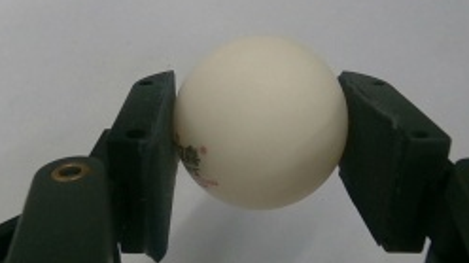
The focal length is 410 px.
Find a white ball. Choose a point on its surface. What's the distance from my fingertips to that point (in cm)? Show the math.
Where the fingertips would meet: pixel (248, 124), depth ≈ 10.8 cm
White ball: pixel (246, 161), depth ≈ 9.1 cm
Ahead = object depth − fingertip depth = 9.1 − 10.8 = -1.7 cm
Right of the fingertips ≈ -0.1 cm
Down from the fingertips ≈ 0.9 cm
Total distance = √(ahead² + right² + down²) = √((-1.7)² + (-0.1)² + 0.9²) = 1.9 cm
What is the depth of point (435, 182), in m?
0.08
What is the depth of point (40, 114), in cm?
15.9
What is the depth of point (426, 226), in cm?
8.6
